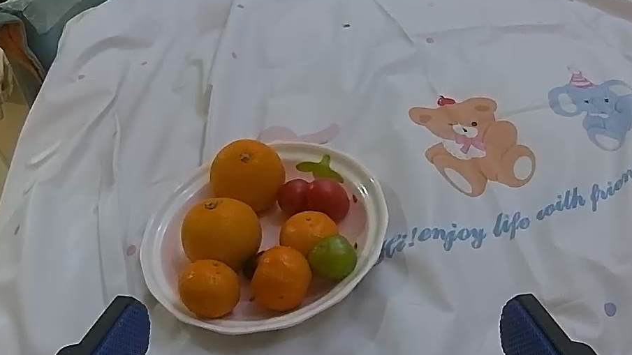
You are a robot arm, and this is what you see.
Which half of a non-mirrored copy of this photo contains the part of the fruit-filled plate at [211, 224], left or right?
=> left
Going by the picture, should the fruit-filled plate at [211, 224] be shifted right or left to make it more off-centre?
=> left
